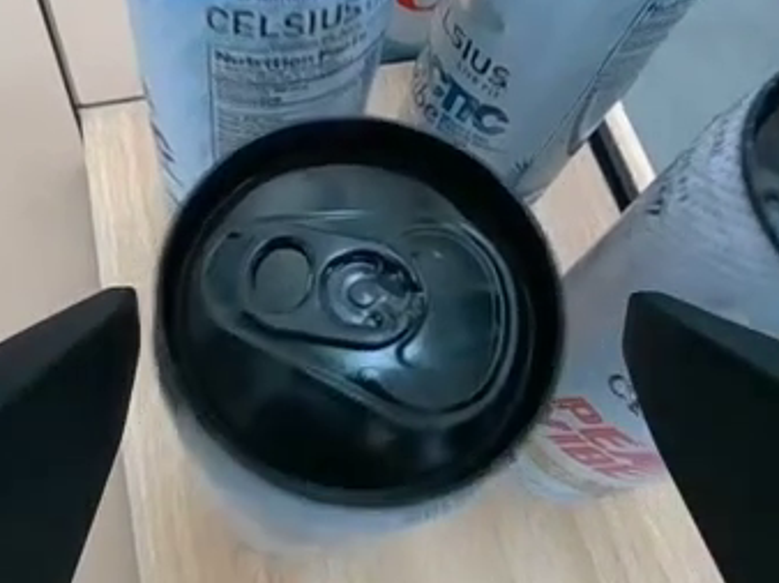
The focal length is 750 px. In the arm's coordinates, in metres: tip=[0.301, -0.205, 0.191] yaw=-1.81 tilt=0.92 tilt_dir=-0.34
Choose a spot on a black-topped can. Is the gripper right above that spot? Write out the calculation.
Black-topped can: at (358, 330)
Going straight down, the gripper lands at: (386, 321)
Error right in the picture ≈ -0.006 m
Error up in the picture ≈ -0.006 m
Picture right, in the arm's axes = (cos(yaw), sin(yaw)) = (cos(-1.81), sin(-1.81)) = (-0.237, -0.972)
Picture up, in the arm's axes = (-sin(yaw), cos(yaw)) = (0.972, -0.237)
Move = error right × picture right + error up × picture up = -0.006 × (-0.237, -0.972) + (-0.006) × (0.972, -0.237) = (-0.004, 0.007) m
New position = tip + move = (0.301, -0.205) + (-0.004, 0.007) = (0.297, -0.198) m
Length of the move = √((-0.004)² + 0.007²) = 0.008 m
Lined up (within 0.02 m)? 0.008 < 0.02, so yes
